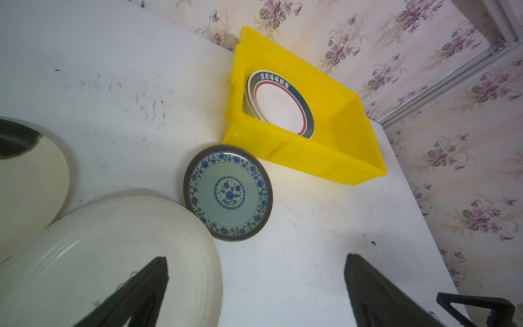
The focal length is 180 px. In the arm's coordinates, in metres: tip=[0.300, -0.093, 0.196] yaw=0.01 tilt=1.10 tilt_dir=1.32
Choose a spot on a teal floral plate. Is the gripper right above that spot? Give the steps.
Teal floral plate: pixel (227, 190)
Going straight down, the gripper lands at: (190, 280)
Offset right in the image ~ 0.037 m
Offset up in the image ~ 0.121 m
Image right, in the arm's axes = (cos(yaw), sin(yaw)) = (cos(0.01), sin(0.01)) = (1.000, 0.010)
Image up, in the arm's axes = (-sin(yaw), cos(yaw)) = (-0.010, 1.000)
Move = offset right * image right + offset up * image up = 0.037 * (1.000, 0.010) + 0.121 * (-0.010, 1.000) = (0.036, 0.121) m
New position = tip + move = (0.300, -0.093) + (0.036, 0.121) = (0.336, 0.028) m
Distance to move = sqrt(0.036**2 + 0.121**2) = 0.126 m
Lined up (within 0.02 m)? 0.126 >= 0.02, so no
